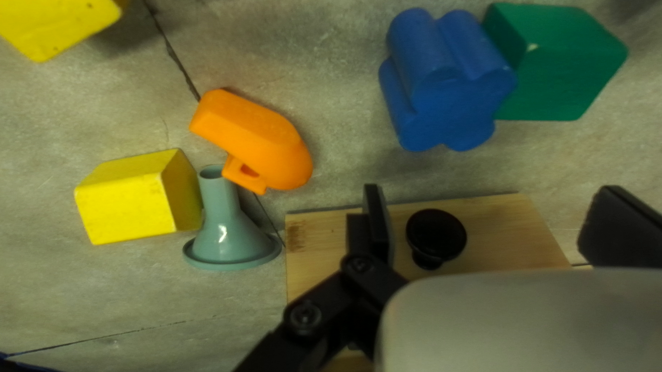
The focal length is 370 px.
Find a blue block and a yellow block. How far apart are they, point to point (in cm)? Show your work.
Blue block: pixel (447, 74), depth ≈ 11.5 cm
Yellow block: pixel (139, 202), depth ≈ 15.8 cm
Gap across the image ≈ 12.6 cm
Depth gap = 15.8 - 11.5 = 4.3 cm
Total distance = sqrt(gap across the image^2 + depth gap^2) = sqrt(12.6^2 + 4.3^2) = 13.3 cm
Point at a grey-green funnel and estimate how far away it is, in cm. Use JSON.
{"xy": [231, 246], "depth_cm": 18.8}
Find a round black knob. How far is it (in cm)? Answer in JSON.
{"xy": [438, 229], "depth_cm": 18.1}
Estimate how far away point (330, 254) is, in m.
0.199
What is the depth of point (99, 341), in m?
0.353
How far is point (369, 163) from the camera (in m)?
0.203
